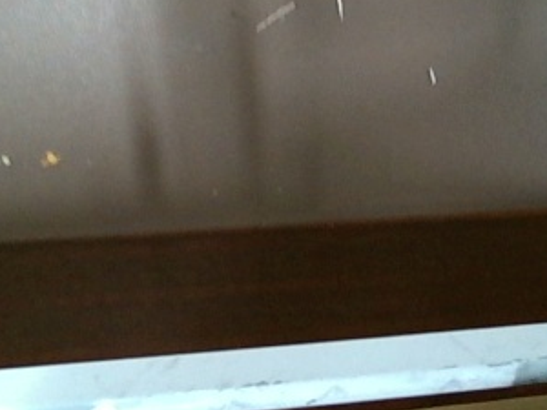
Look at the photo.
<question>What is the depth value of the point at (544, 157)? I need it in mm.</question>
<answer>297 mm.</answer>
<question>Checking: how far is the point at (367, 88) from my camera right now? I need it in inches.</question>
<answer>Somewhere near 10.9 in.</answer>
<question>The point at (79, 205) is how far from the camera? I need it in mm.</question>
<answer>I'd say 294 mm.</answer>
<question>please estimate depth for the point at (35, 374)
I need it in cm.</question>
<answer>Roughly 15.6 cm.</answer>
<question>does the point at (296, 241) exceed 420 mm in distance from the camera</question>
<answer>No</answer>
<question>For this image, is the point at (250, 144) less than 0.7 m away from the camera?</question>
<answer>Yes</answer>
